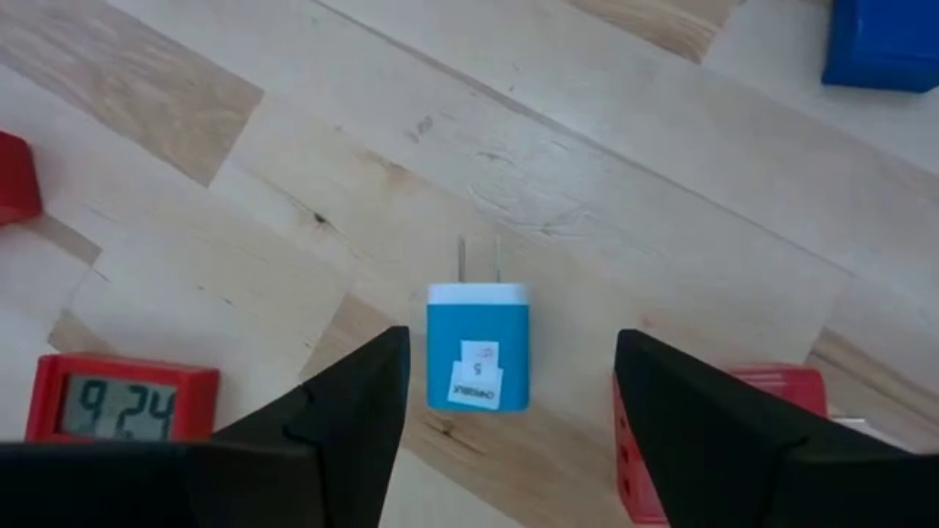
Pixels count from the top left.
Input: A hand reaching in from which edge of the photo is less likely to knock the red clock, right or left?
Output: right
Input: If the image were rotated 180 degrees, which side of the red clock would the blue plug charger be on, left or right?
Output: left
